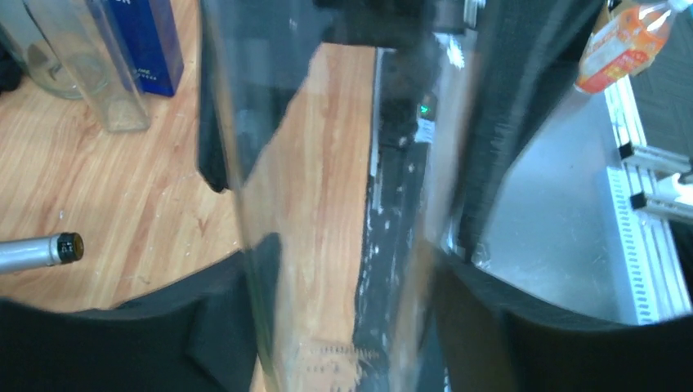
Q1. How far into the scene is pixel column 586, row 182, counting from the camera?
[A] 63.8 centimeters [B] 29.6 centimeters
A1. A

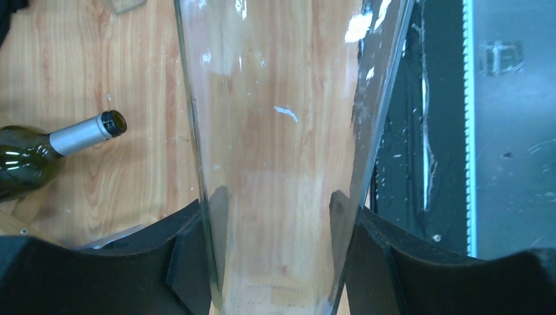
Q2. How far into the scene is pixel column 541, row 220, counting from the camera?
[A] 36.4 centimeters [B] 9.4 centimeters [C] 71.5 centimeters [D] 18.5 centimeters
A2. A

